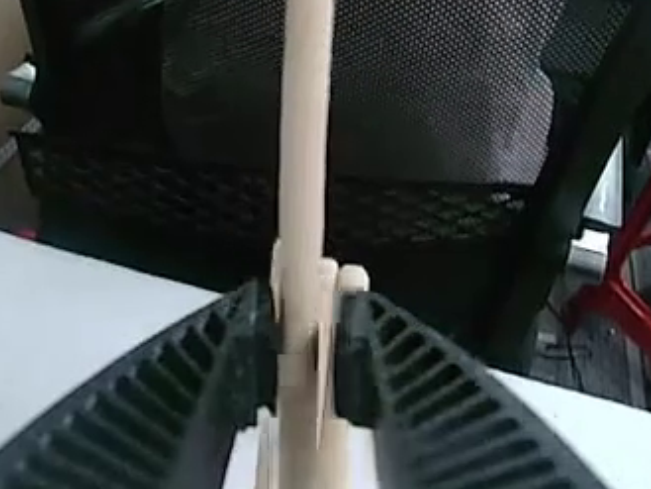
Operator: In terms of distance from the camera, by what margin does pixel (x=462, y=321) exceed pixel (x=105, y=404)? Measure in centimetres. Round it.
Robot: 64 centimetres
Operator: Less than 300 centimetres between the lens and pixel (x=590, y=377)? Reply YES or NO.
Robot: YES
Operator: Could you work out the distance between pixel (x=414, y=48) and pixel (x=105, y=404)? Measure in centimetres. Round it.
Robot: 48 centimetres
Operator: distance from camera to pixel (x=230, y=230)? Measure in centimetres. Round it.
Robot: 70 centimetres
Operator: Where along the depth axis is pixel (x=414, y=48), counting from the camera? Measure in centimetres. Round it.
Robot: 56 centimetres
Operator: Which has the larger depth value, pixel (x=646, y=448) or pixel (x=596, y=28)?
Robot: pixel (x=596, y=28)
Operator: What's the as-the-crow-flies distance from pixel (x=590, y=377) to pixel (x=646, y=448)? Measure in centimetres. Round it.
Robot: 106 centimetres
